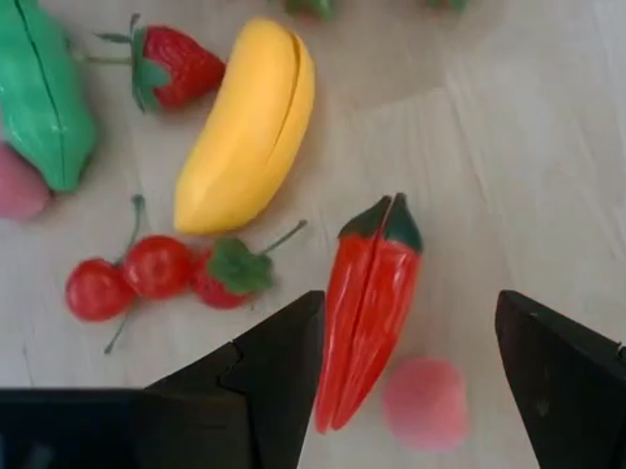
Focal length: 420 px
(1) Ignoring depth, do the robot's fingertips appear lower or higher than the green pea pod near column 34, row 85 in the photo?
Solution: lower
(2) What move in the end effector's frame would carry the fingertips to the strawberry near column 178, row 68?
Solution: 8.8 cm left; 6.2 cm up; 8.1 cm forward
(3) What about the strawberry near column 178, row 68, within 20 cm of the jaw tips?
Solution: yes
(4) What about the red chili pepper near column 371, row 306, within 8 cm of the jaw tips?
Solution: yes
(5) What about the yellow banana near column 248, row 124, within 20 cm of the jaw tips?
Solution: yes
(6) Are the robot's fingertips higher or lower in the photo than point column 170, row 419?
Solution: higher
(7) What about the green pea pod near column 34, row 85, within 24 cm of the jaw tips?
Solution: yes
